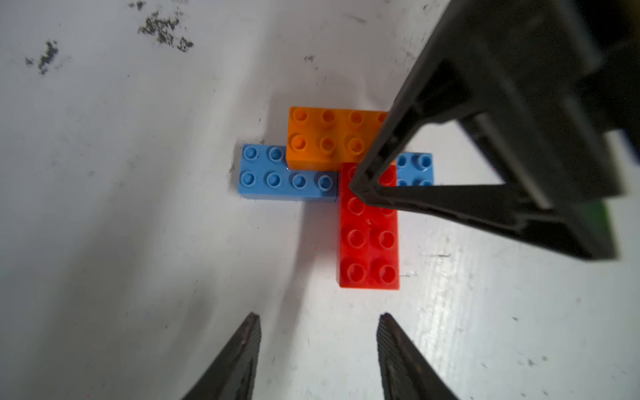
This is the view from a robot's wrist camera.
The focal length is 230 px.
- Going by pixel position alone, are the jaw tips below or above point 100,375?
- above
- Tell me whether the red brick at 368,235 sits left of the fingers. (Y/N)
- N
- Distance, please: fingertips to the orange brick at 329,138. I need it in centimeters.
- 8.7 cm
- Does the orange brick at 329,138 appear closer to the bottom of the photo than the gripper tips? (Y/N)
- N
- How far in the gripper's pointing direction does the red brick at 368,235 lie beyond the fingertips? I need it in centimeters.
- 3.6 cm
